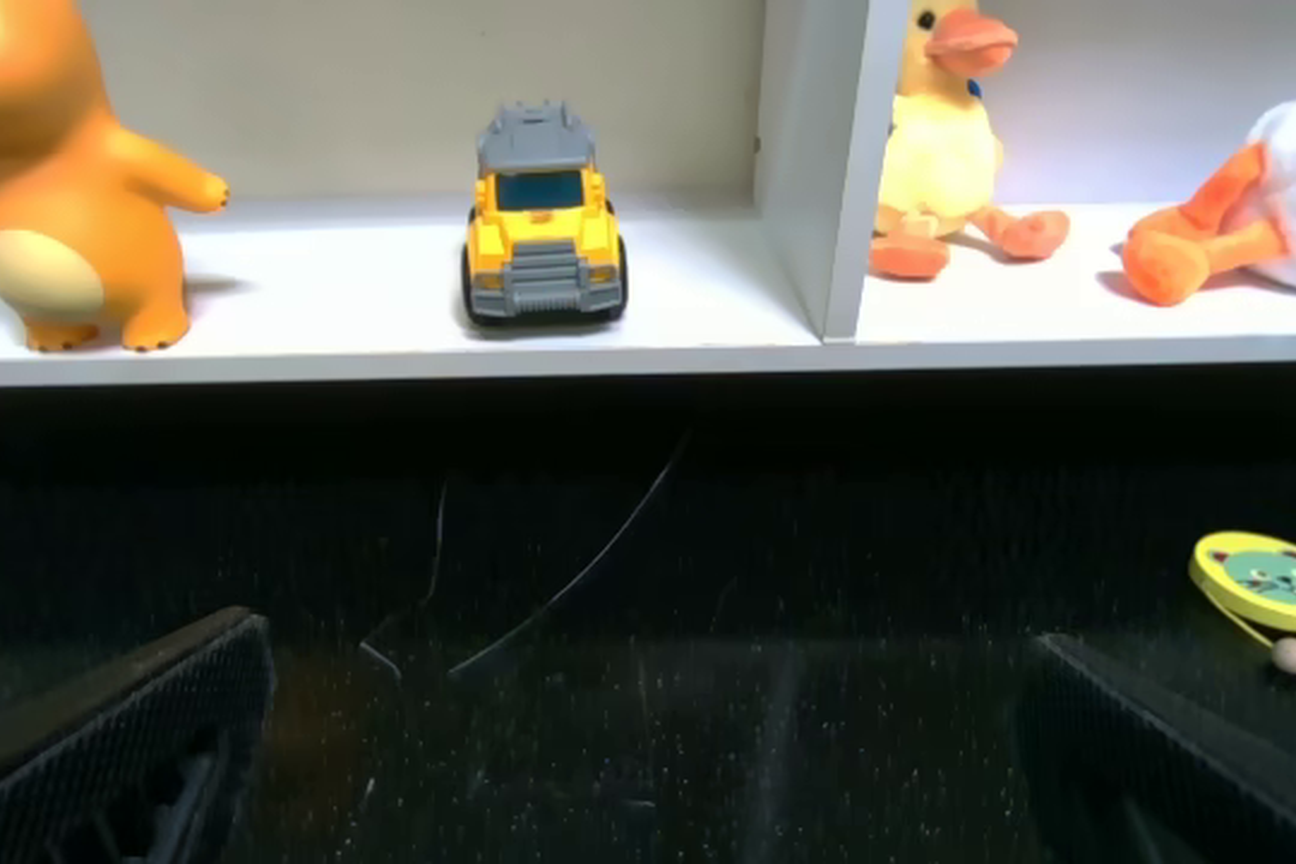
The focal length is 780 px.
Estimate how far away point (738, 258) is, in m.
0.36
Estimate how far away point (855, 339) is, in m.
0.29
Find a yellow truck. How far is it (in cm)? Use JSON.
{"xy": [541, 265], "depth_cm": 28.2}
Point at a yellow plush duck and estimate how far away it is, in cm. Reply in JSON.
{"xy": [942, 145], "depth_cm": 33.5}
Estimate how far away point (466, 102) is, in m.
0.43
